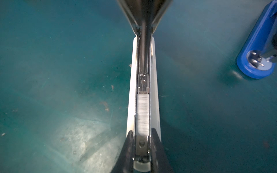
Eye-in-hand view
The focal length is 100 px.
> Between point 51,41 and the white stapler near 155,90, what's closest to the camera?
The white stapler near 155,90
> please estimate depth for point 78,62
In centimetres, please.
14.6 centimetres
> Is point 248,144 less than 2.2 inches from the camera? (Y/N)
N
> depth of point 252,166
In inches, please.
3.6 inches
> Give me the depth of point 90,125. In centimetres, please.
11.3 centimetres
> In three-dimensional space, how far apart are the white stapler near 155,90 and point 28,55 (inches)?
8.1 inches
